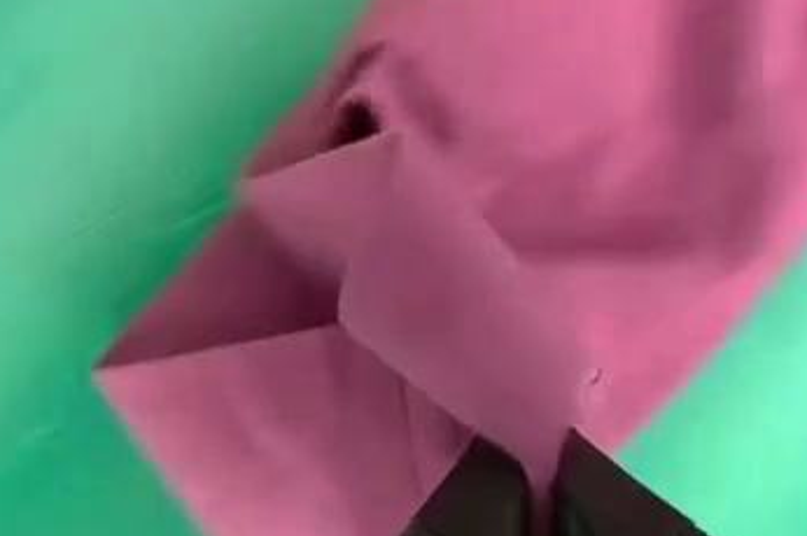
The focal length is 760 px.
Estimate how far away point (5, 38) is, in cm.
14.6
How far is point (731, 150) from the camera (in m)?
0.186
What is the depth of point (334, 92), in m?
0.160
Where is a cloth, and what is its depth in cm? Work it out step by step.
Position in the image: (553, 173)
Endpoints: (371, 7), (742, 313)
Size in pixels = √((742 - 371)² + (313 - 7)²) = 481 px
Real size ≈ 12.1 cm
Distance = focal length · real size / size in pixels = 760 · 12.1 / 481 = 19.1 cm
